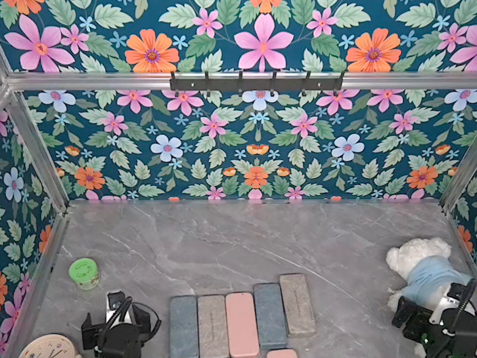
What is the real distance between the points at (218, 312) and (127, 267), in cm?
29.4
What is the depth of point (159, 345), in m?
0.94
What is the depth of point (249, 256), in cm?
110.8
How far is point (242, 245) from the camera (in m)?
1.12
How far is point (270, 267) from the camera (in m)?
1.07
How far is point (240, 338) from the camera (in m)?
0.92
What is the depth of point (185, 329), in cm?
92.8
